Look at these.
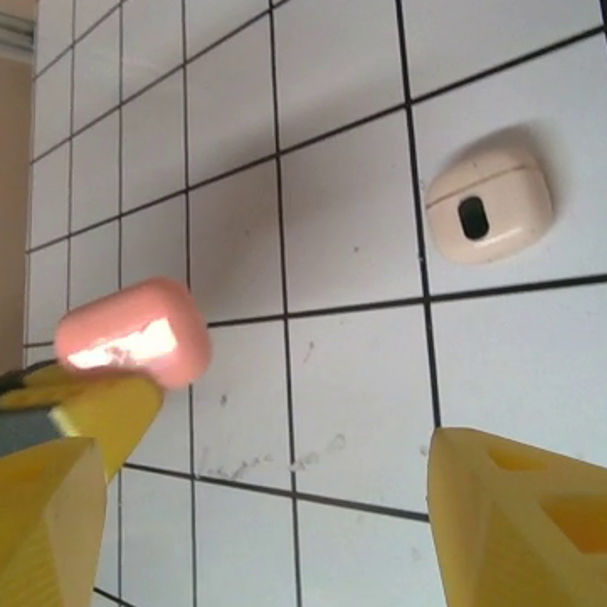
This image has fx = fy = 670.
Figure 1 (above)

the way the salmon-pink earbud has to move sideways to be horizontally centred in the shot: right.
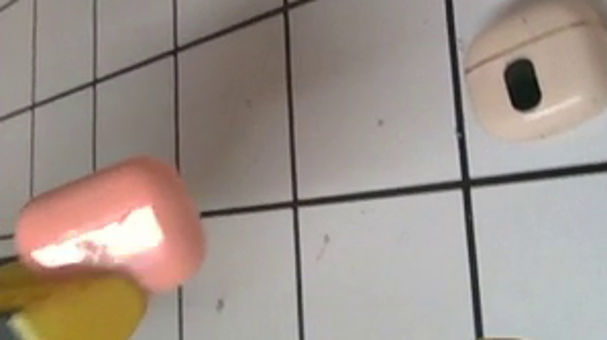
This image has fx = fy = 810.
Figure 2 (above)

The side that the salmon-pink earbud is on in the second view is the left.
